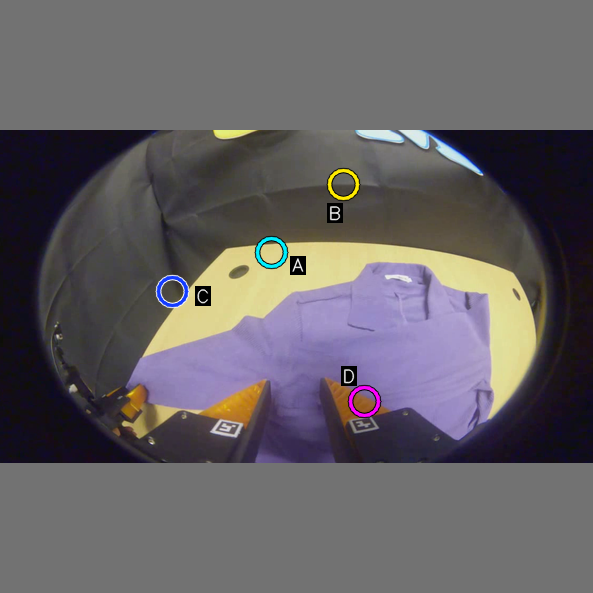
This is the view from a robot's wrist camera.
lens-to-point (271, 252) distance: 0.47 meters
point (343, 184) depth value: 0.30 meters
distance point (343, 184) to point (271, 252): 0.29 meters
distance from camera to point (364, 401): 0.09 meters
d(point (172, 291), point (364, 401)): 0.87 meters
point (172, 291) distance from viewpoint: 0.67 meters
